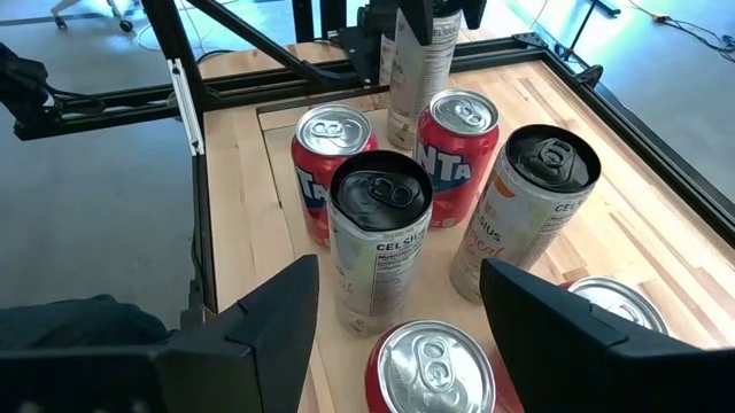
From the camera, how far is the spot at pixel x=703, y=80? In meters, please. Roughly 2.416 meters from the viewpoint.
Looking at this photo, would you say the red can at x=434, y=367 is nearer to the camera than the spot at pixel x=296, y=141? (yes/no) yes
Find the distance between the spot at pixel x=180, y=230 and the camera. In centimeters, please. About 152.8 centimeters from the camera.
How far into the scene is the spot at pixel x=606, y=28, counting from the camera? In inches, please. Looks like 110.1 inches.
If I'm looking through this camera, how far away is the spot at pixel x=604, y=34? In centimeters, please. The spot at pixel x=604, y=34 sits about 272.4 centimeters away.
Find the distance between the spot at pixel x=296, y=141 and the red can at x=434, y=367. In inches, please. About 6.8 inches apart.
